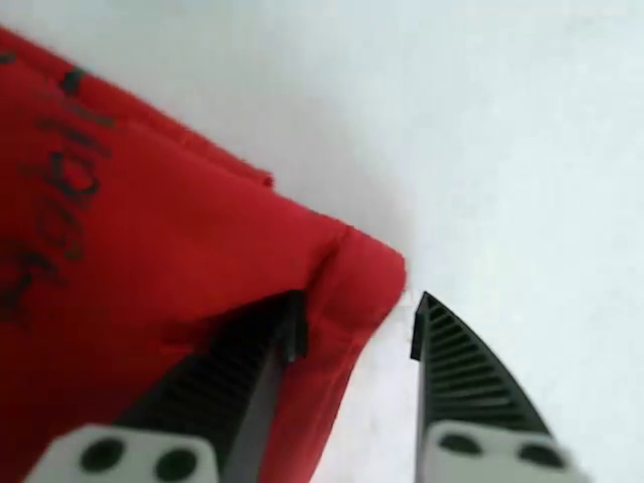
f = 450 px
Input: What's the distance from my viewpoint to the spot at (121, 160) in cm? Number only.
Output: 11.2
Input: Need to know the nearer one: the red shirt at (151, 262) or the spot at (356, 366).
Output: red shirt at (151, 262)
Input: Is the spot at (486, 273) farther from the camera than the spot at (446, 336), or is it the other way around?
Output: spot at (486, 273)
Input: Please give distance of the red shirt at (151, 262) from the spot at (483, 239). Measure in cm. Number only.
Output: 9.2
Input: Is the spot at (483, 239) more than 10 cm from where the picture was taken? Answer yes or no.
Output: yes
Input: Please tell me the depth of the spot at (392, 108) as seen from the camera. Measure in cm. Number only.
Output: 12.5
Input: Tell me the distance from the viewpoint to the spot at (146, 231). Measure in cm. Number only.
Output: 11.5
